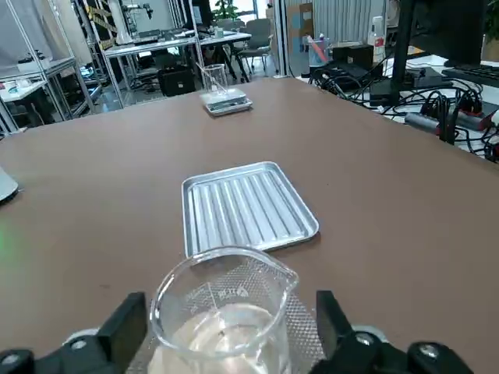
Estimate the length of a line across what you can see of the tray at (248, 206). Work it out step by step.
Actual span ≈ 20.5 cm
Edge pixels: (183, 212), (304, 203)
Apparent span = sqrt((304 - 183)^2 + (212 - 203)^2) = 121 px
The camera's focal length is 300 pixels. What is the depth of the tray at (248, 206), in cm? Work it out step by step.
Distance = focal length * actual span / apparent span = 300 * 20.5 / 121 = 50.8 cm
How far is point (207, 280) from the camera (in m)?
0.308
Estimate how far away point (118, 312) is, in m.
0.120
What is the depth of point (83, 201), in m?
0.624
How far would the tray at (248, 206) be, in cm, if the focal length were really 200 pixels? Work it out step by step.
Distance = focal length * actual span / apparent span = 200 * 20.5 / 121 = 33.9 cm
